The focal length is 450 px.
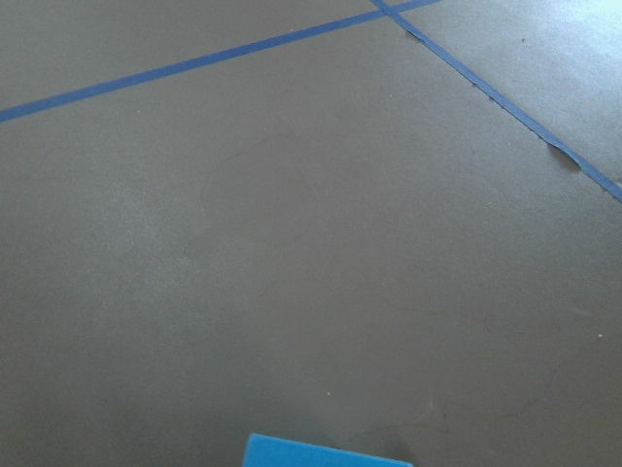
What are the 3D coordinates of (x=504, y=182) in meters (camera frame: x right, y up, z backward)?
(0.123, 0.031, -0.285)

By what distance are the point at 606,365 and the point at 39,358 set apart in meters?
0.262

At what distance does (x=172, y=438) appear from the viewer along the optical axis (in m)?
0.179

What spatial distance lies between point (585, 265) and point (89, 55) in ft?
1.125

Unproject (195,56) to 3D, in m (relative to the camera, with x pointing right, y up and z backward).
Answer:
(-0.083, 0.126, -0.322)

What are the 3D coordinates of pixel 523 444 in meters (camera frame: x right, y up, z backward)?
(0.091, -0.091, -0.192)

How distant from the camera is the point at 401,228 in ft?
0.833

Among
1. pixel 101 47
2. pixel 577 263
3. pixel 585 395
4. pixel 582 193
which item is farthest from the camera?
pixel 101 47

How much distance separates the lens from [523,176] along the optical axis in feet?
0.951

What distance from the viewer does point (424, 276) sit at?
0.237 meters

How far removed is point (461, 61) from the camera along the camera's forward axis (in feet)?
1.175

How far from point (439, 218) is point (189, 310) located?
0.488 ft

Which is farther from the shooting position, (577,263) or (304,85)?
(304,85)

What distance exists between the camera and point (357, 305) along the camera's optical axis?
22.3 centimetres

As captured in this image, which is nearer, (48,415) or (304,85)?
(48,415)

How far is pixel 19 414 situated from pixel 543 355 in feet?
0.763

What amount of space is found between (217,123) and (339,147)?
0.260ft

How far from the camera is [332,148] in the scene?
284 mm

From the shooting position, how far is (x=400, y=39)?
1.202ft

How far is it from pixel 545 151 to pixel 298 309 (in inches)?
8.30

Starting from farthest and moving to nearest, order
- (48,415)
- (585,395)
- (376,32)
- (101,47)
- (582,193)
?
(376,32)
(101,47)
(582,193)
(585,395)
(48,415)

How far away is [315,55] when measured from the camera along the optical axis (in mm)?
339
